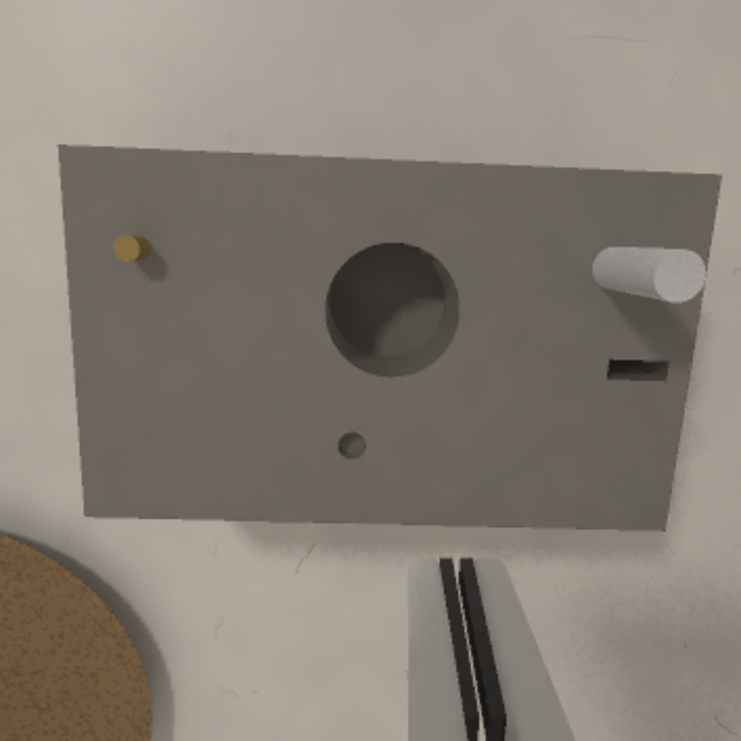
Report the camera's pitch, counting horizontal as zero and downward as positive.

About 78 deg.

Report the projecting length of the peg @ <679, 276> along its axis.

About 3.1 cm.

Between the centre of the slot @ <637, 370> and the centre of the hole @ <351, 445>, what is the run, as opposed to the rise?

About 7.3 cm.

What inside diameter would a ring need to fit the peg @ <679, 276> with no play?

About 1.0 cm.

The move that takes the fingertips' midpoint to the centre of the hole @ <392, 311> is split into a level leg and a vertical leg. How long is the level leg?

About 2.4 cm.

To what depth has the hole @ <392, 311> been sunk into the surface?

About 2.6 cm.

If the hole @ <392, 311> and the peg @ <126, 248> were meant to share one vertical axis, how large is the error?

About 6.1 cm.

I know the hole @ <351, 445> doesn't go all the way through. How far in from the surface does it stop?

About 0.5 cm.

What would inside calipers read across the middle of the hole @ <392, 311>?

About 3.2 cm.

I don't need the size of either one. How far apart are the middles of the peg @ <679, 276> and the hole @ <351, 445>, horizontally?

About 7.6 cm.

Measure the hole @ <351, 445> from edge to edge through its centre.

About 0.7 cm.

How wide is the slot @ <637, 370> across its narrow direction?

About 0.5 cm.

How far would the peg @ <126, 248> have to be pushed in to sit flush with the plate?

About 0.8 cm.

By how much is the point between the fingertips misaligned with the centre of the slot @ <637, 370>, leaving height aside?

About 5.8 cm.

